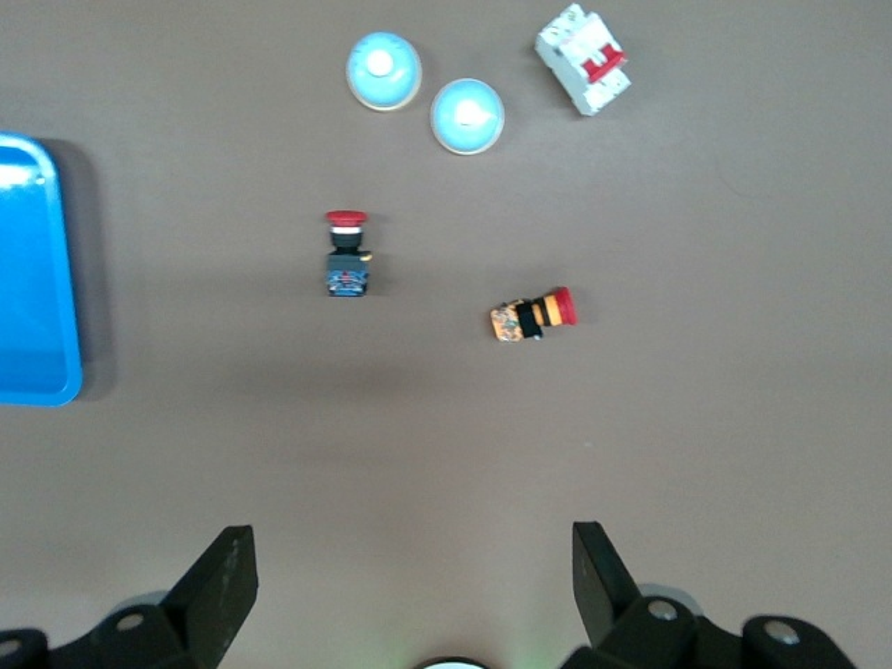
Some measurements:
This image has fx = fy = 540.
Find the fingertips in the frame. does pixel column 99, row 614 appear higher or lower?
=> Lower.
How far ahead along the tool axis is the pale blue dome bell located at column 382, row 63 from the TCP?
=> ~12.2 inches.
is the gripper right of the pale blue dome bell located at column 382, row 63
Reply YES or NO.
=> YES.
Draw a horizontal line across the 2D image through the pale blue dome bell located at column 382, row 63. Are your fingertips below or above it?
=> Below.
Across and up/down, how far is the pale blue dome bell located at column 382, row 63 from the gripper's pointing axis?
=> Left 1.6 inches and up 9.9 inches.
